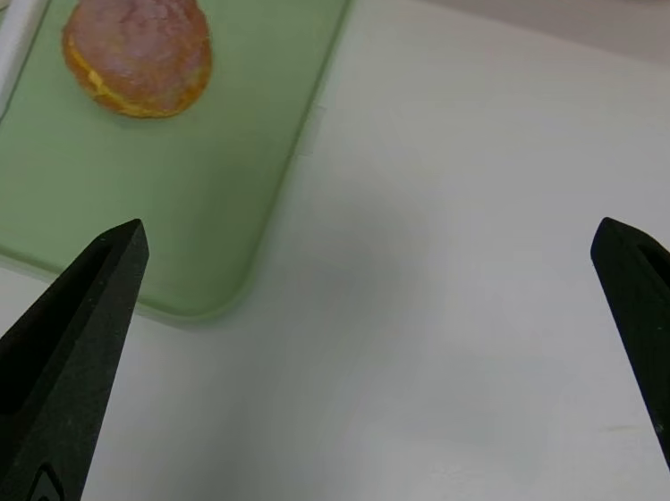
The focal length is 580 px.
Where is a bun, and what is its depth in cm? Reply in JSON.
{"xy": [139, 43], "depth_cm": 28.1}
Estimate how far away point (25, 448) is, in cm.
6.9
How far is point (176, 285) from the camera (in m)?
0.308
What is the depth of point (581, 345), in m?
0.299
